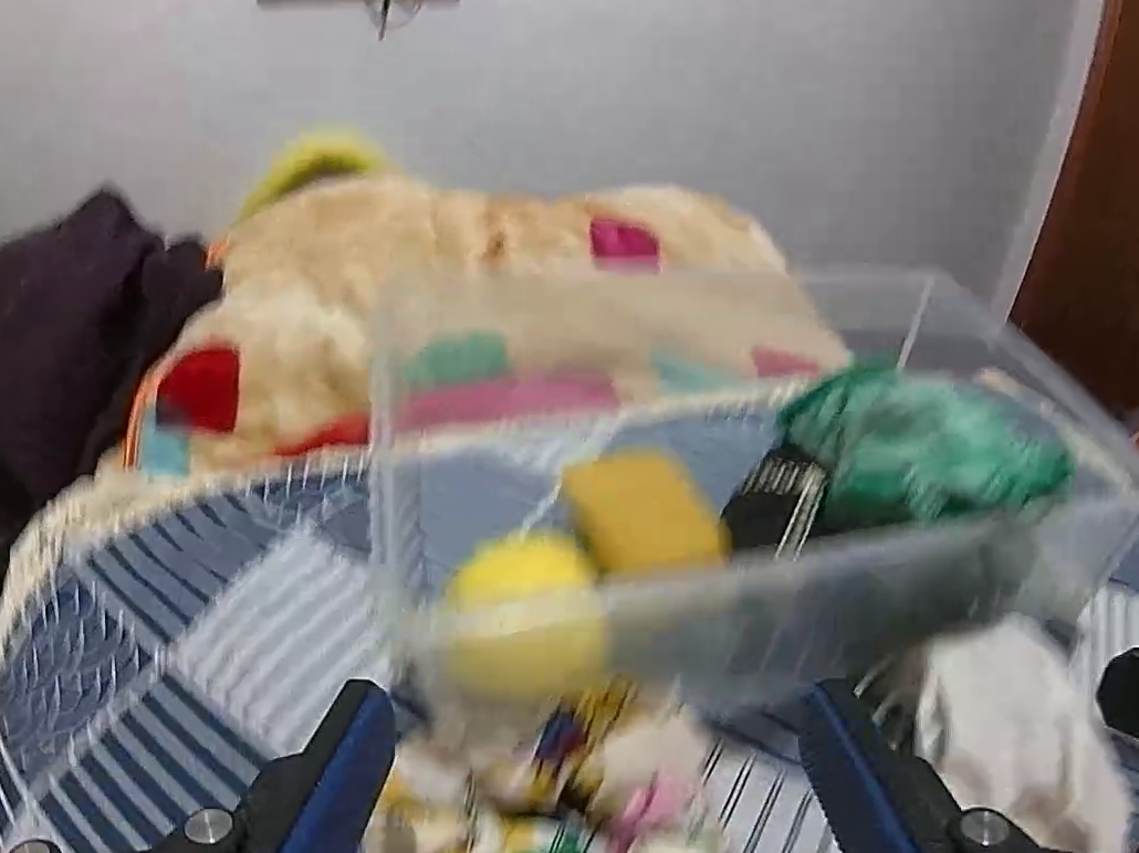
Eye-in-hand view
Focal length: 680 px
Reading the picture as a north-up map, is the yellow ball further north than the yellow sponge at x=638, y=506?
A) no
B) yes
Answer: A
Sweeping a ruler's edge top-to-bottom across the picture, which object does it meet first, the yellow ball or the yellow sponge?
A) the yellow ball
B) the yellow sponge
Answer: B
